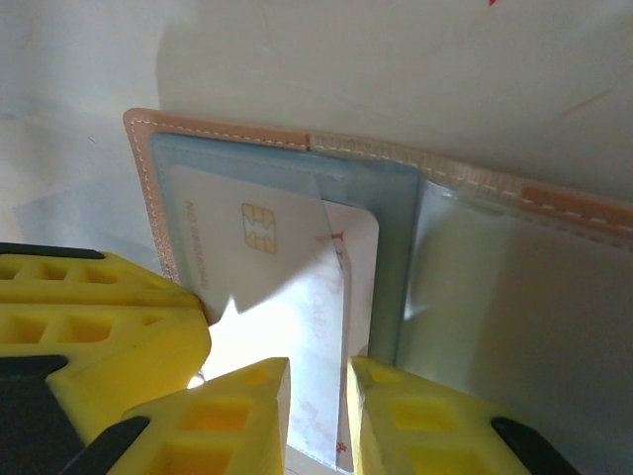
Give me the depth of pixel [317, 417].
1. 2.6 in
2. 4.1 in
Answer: 2
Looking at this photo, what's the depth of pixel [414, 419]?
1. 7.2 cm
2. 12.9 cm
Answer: 1
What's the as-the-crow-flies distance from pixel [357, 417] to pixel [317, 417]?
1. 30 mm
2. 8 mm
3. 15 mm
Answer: 1
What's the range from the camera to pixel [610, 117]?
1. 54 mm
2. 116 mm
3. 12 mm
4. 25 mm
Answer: 1
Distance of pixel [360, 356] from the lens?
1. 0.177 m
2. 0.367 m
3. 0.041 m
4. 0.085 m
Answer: 4
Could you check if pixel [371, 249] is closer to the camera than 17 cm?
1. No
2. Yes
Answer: 2
